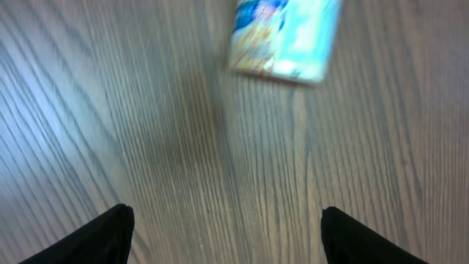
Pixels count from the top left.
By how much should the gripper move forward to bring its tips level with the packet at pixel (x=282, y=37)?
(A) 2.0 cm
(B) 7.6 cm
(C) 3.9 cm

(B) 7.6 cm

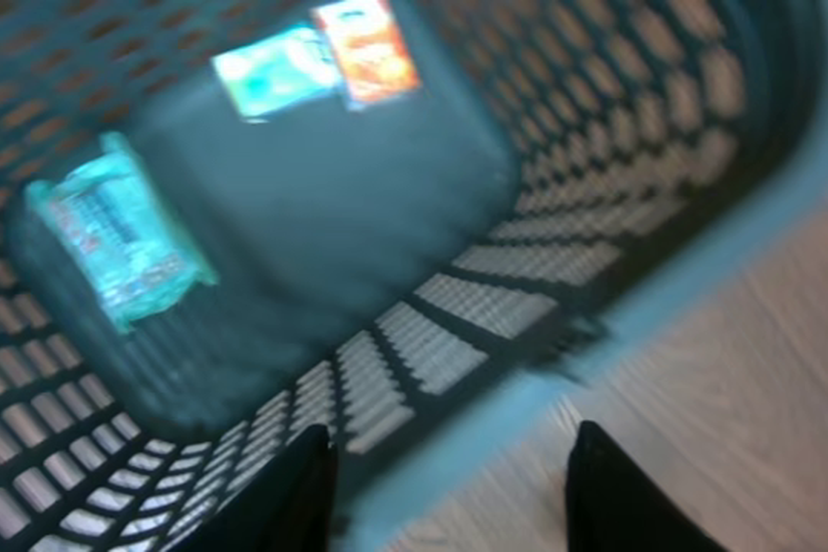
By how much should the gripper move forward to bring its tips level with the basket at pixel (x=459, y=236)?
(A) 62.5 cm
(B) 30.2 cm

(B) 30.2 cm

